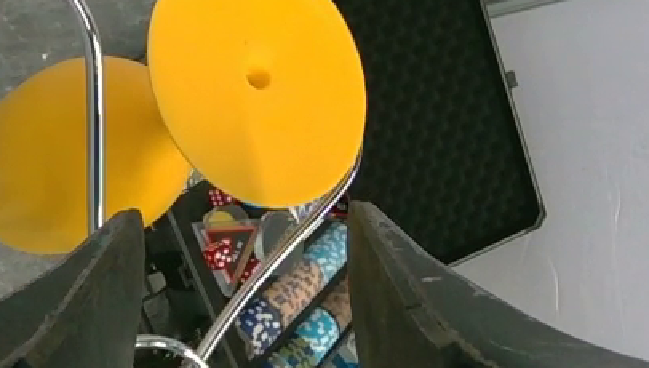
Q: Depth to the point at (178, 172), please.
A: The point at (178, 172) sits about 0.245 m away.
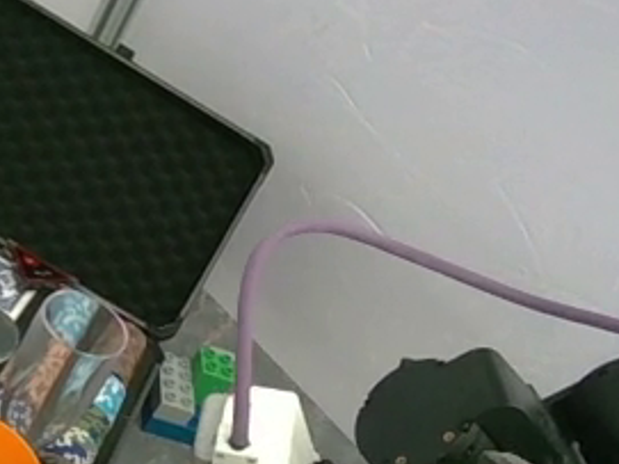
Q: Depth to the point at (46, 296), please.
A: The point at (46, 296) sits about 0.799 m away.
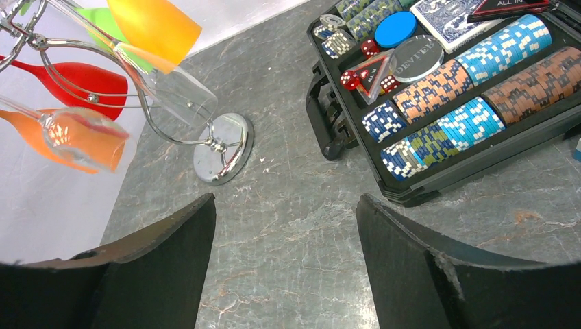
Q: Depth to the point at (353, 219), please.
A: The point at (353, 219) sits about 0.364 m away.
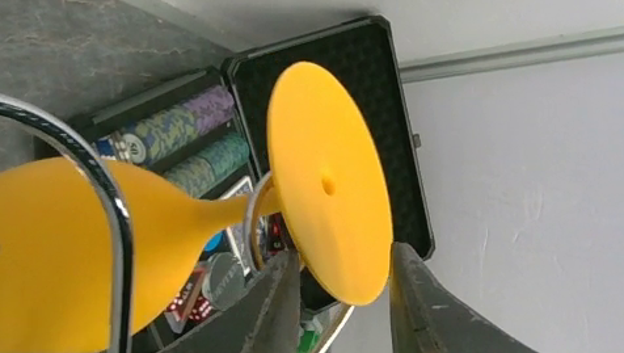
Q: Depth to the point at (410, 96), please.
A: The point at (410, 96) sits about 0.897 m away.
